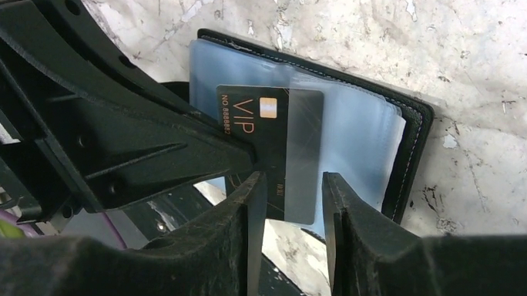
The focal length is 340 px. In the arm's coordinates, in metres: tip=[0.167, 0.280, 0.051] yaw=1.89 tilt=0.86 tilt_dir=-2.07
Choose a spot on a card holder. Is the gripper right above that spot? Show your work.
Card holder: pixel (415, 109)
Spot straight below the gripper: (333, 158)
Error right in the picture ≈ 0.039 m
Error up in the picture ≈ 0.030 m
Picture right, in the arm's axes = (cos(yaw), sin(yaw)) = (cos(1.89), sin(1.89)) = (-0.314, 0.949)
Picture up, in the arm's axes = (-sin(yaw), cos(yaw)) = (-0.949, -0.314)
Move = error right * picture right + error up * picture up = 0.039 * (-0.314, 0.949) + 0.030 * (-0.949, -0.314) = (-0.041, 0.028) m
New position = tip + move = (0.167, 0.280) + (-0.041, 0.028) = (0.126, 0.308) m
Distance to move = sqrt((-0.041)^2 + 0.028^2) = 0.050 m
Lined up (within 0.02 m)? 0.050 >= 0.02, so no
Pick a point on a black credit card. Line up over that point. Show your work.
Black credit card: pixel (256, 108)
Spot straight below the gripper: (333, 158)
Error right in the picture ≈ -0.037 m
Error up in the picture ≈ 0.025 m
Picture right, in the arm's axes = (cos(yaw), sin(yaw)) = (cos(1.89), sin(1.89)) = (-0.314, 0.949)
Picture up, in the arm's axes = (-sin(yaw), cos(yaw)) = (-0.949, -0.314)
Move = error right * picture right + error up * picture up = -0.037 * (-0.314, 0.949) + 0.025 * (-0.949, -0.314) = (-0.012, -0.043) m
New position = tip + move = (0.167, 0.280) + (-0.012, -0.043) = (0.155, 0.237) m
Distance to move = sqrt((-0.012)^2 + (-0.043)^2) = 0.045 m
Lined up before moving (within 0.02 m)? 0.045 >= 0.02, so no
